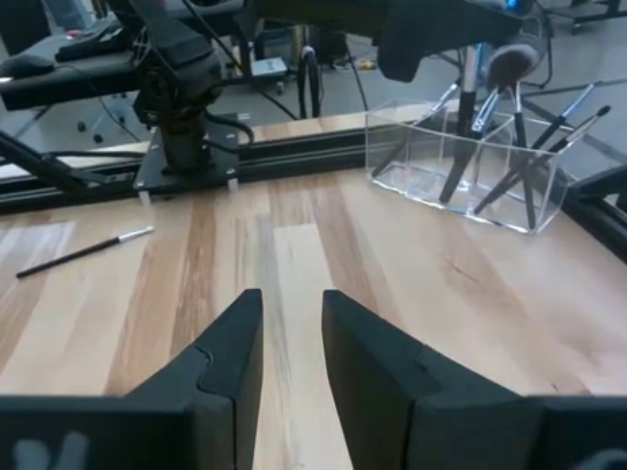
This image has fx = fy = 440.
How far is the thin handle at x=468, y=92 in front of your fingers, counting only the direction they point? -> approx. 32.5 cm
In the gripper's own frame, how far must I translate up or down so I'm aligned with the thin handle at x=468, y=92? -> 3.2 cm up
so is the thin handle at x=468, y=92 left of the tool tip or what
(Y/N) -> N
